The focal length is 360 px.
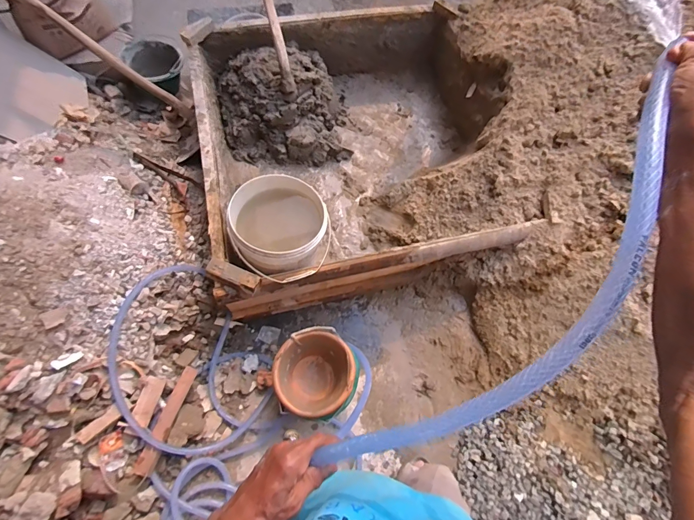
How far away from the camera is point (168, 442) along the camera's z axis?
107.8cm

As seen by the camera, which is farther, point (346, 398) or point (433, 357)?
point (433, 357)

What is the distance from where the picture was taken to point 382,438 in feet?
1.20

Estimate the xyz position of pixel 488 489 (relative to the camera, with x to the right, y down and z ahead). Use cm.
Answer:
(44.6, 72.2, 112.2)

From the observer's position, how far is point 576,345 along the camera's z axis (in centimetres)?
29.7

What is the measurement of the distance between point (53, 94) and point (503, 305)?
185.2 centimetres

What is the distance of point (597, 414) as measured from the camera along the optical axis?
1.12 m

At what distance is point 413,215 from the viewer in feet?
4.79

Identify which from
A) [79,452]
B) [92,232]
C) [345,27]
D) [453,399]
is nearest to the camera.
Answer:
[79,452]

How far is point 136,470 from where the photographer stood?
1.04 m

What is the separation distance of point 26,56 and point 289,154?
38.68 inches

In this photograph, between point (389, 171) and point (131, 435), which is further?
point (389, 171)

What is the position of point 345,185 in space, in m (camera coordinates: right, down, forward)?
(-0.005, -0.330, 1.575)

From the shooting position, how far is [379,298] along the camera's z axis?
4.622 feet

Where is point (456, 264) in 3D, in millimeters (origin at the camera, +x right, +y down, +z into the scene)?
(411, 18, 1341)

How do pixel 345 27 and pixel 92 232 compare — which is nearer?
pixel 92 232

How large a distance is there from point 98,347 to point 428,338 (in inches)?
42.89

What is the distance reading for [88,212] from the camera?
1.13m

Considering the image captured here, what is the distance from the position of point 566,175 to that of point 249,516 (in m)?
1.33

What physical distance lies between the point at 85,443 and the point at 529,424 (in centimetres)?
133.5

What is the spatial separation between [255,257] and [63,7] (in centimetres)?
131.1

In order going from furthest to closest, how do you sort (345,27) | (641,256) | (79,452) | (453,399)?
(345,27) > (453,399) > (79,452) > (641,256)

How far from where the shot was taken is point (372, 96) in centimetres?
179.6
